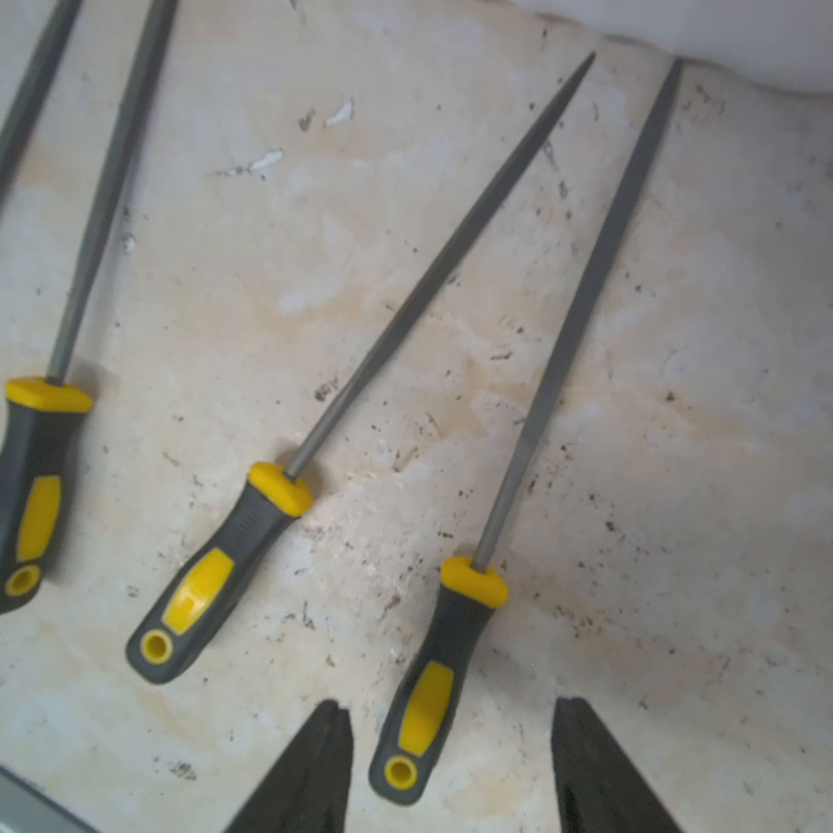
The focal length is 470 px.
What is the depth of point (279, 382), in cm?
12.0
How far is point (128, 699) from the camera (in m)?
0.138
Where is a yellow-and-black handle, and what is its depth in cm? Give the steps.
Pixel: (183, 620)
Endpoints: (140, 674), (287, 478)
Span in pixels = √((287 − 140)² + (674 − 478)²) = 245 px
Actual span ≈ 5.9 cm
Depth = focal length × actual span / span in pixels = 470 × 5.9 / 245 = 11.3 cm
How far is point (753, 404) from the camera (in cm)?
10.5
